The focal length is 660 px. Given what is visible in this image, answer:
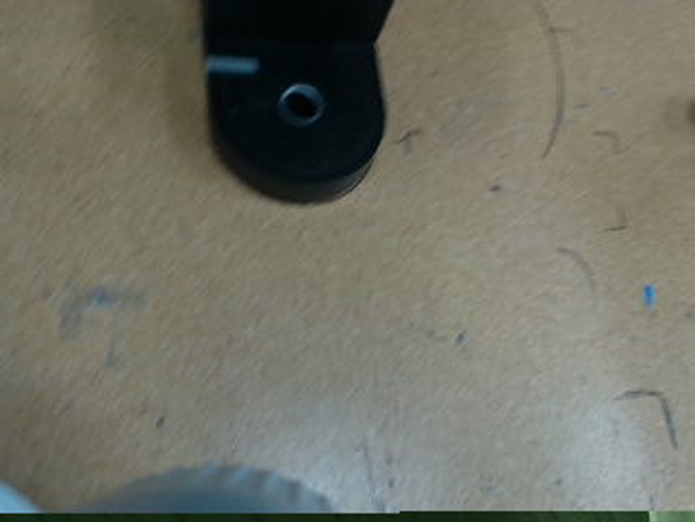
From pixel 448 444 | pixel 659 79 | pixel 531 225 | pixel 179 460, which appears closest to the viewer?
pixel 179 460

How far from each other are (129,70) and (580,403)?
0.376 metres

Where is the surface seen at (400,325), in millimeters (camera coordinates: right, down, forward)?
(28, 43, 436)

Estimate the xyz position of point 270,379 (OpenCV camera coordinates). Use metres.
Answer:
(-0.053, 0.072, 0.401)

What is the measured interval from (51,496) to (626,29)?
22.24 inches

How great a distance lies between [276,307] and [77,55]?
213 millimetres

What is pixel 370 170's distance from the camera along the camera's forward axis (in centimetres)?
47.0

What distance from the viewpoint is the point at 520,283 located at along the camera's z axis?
0.471 meters

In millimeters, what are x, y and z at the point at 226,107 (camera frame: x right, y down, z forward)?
(-84, -97, 425)

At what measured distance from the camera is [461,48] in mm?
531

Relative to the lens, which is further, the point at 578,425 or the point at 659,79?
the point at 659,79

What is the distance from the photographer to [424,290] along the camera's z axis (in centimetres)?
44.9

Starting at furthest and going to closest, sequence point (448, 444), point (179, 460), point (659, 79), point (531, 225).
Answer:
point (659, 79), point (531, 225), point (448, 444), point (179, 460)

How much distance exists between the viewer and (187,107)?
449 millimetres

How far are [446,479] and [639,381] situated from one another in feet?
0.533

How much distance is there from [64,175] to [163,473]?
18.9 cm

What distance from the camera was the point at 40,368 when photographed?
0.370 metres

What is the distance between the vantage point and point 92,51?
1.460 ft

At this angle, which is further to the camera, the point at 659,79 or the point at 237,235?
the point at 659,79

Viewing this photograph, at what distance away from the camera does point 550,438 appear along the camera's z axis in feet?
1.430

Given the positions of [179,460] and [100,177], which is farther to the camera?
[100,177]

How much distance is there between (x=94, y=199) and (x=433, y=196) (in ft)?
0.741

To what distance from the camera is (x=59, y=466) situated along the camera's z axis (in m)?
0.356
